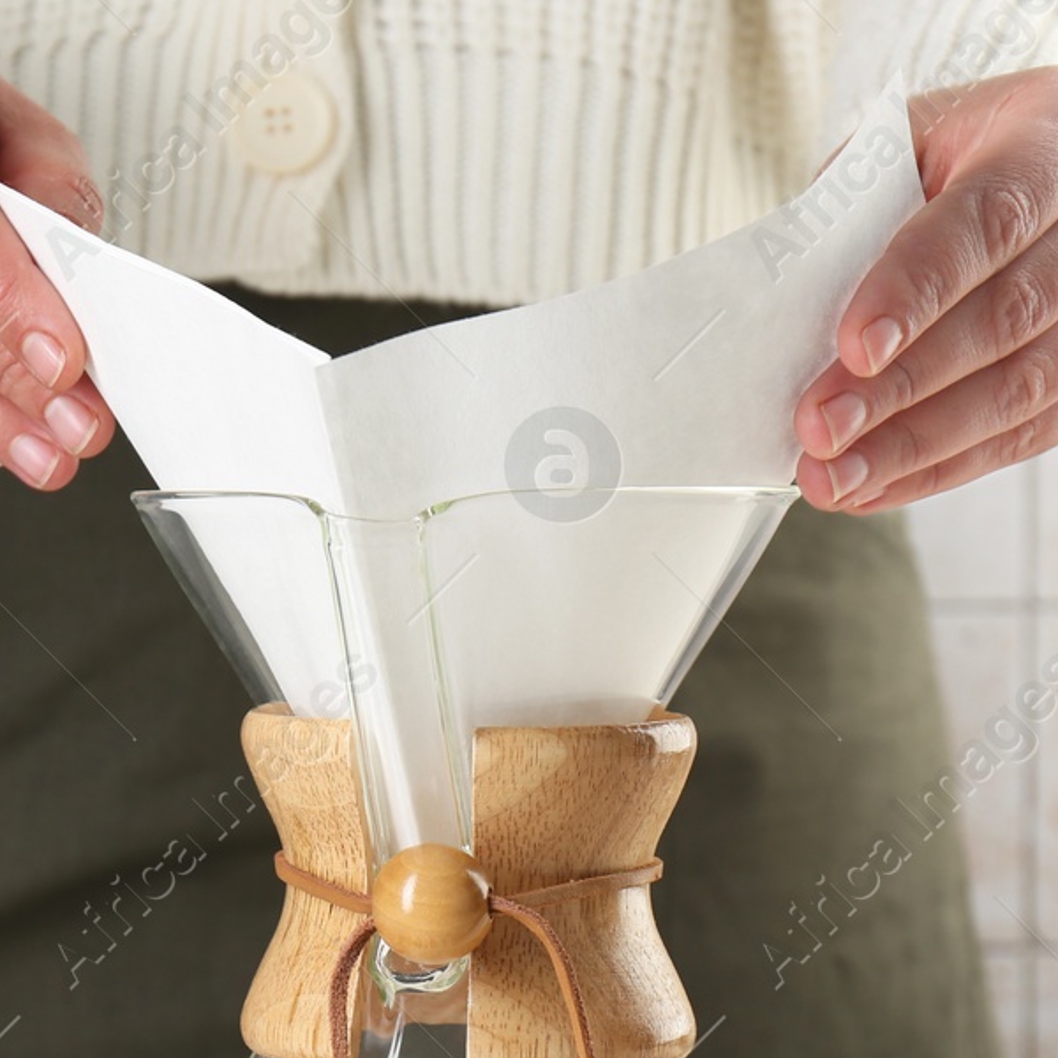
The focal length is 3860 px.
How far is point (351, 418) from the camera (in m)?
0.749
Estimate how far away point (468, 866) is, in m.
0.762
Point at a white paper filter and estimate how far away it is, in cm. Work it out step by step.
Position in the image: (494, 466)
Edge pixels: (198, 542), (826, 364)
Size in the image = sqrt((826 - 198)^2 + (542 - 364)^2) = 653 px
Real size: about 12.8 cm
Depth = focal length * real size / size in the image = 3860 * 12.8 / 653 = 75.7 cm
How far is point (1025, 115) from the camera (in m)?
0.851
